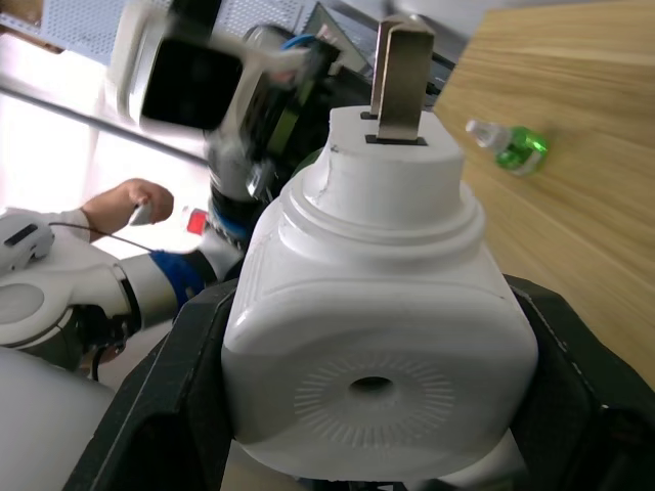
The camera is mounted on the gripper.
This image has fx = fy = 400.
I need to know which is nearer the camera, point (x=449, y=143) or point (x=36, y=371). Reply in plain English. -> Looking at point (x=449, y=143) and point (x=36, y=371), what sits nearer the lens is point (x=449, y=143).
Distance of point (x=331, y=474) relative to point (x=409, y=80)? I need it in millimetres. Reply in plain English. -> A straight line from point (x=409, y=80) to point (x=331, y=474) would be 82 mm long.
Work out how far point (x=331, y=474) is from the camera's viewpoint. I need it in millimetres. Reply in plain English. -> Relative to the camera, point (x=331, y=474) sits at a depth of 88 mm.
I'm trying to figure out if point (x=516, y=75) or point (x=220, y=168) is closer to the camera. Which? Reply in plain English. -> The nearer to the camera, of point (x=516, y=75) and point (x=220, y=168), is point (x=220, y=168).
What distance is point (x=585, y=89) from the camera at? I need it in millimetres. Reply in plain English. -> From the lens, point (x=585, y=89) is about 374 mm away.
